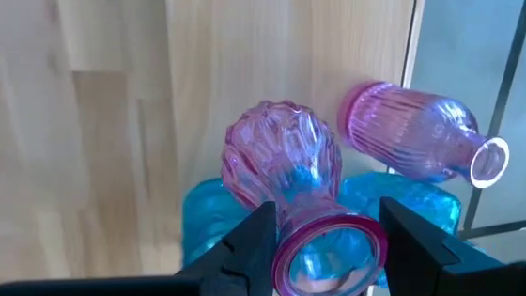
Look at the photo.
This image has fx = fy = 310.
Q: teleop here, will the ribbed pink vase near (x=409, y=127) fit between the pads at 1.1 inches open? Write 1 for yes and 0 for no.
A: 0
